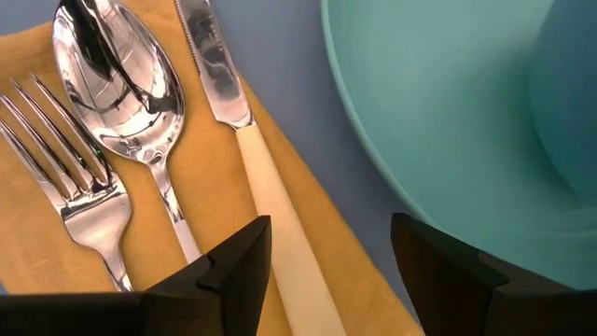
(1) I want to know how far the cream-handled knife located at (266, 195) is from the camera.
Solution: roughly 0.116m
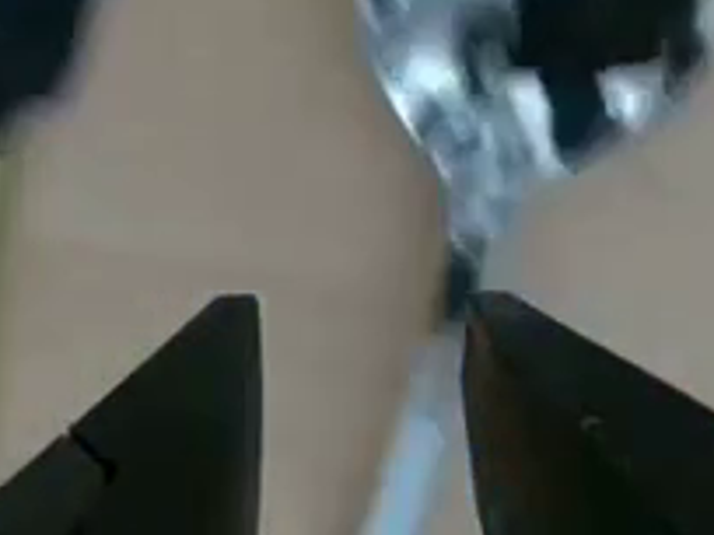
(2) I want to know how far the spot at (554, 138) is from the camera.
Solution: roughly 0.132m
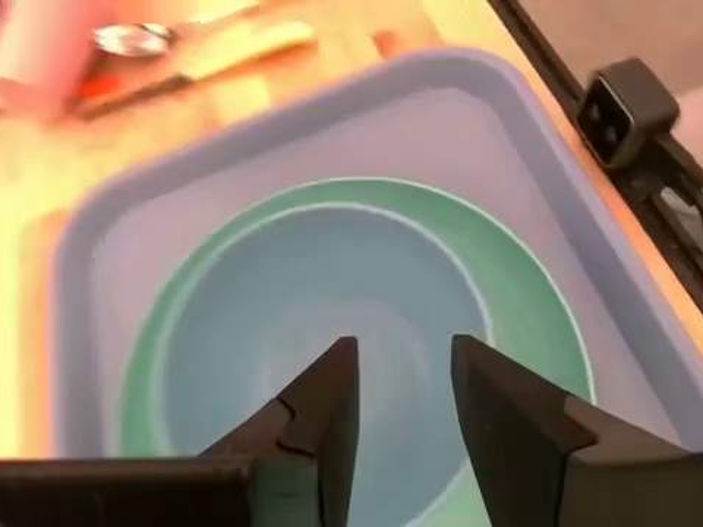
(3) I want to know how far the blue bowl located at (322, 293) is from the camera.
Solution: roughly 0.264m
